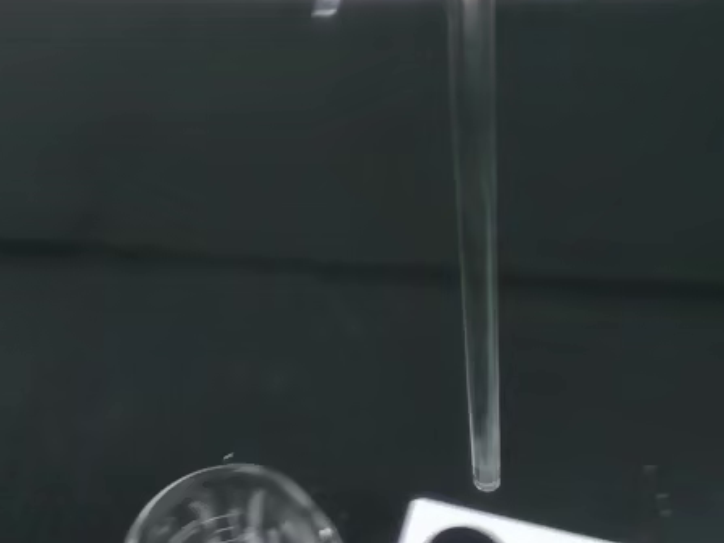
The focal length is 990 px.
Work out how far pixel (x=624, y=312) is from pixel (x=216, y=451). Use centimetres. 23.5
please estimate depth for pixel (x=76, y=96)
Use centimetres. 73.6
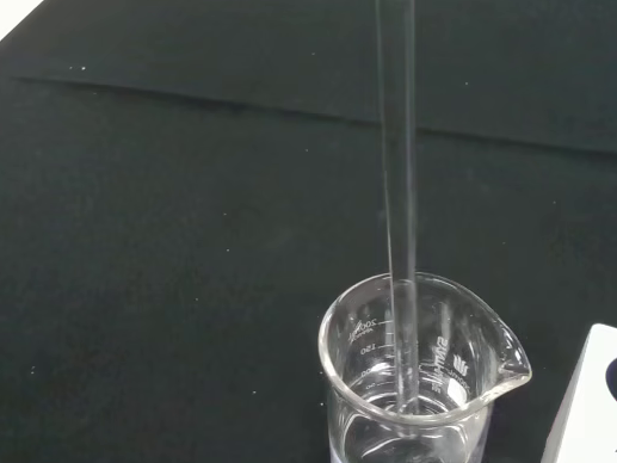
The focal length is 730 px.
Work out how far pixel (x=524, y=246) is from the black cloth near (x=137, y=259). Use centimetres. 23.1
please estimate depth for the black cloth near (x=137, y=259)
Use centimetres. 44.0
